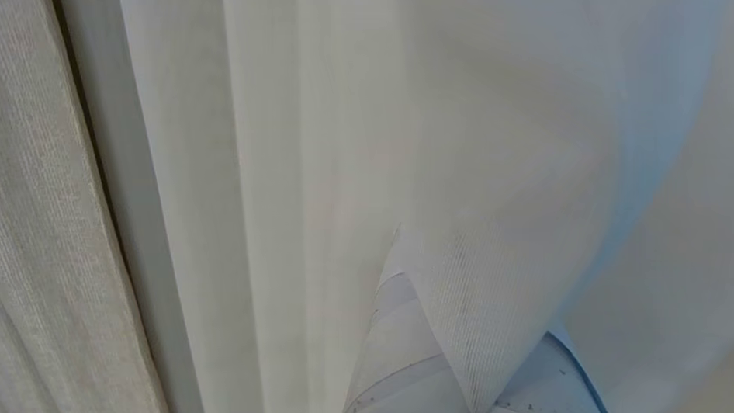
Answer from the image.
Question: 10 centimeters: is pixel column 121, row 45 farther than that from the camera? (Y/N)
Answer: Y

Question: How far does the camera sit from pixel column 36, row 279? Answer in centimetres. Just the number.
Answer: 28.6

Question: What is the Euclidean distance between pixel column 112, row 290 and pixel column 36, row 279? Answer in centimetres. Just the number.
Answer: 4.4

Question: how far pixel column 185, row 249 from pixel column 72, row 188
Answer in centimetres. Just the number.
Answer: 5.7

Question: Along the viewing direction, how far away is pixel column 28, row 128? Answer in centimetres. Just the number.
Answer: 23.7

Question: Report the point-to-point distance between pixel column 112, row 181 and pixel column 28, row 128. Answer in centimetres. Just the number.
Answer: 4.1

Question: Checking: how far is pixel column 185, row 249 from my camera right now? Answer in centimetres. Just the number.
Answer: 25.4

